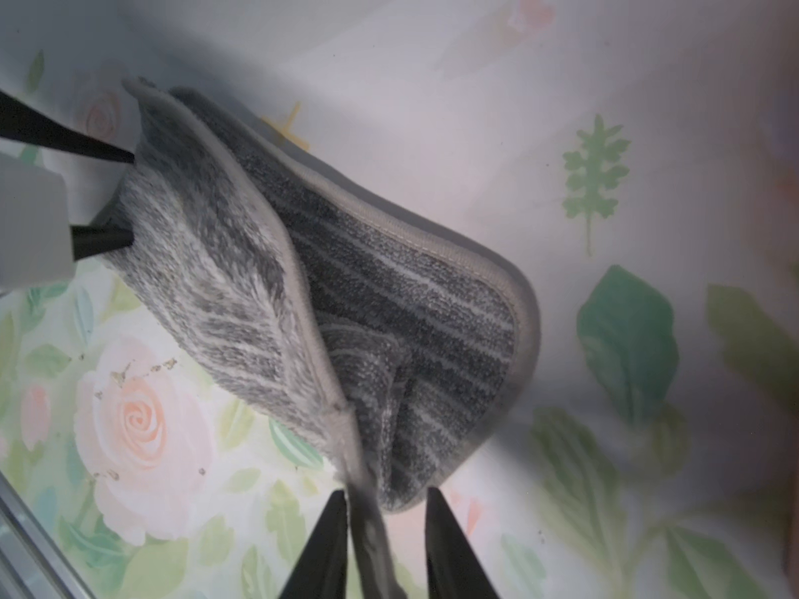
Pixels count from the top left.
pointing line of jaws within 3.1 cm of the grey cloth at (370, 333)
Yes
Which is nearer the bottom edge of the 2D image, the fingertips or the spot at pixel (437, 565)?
The spot at pixel (437, 565)
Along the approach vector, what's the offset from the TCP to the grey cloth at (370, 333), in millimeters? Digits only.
58
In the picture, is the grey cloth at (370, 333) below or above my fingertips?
Above
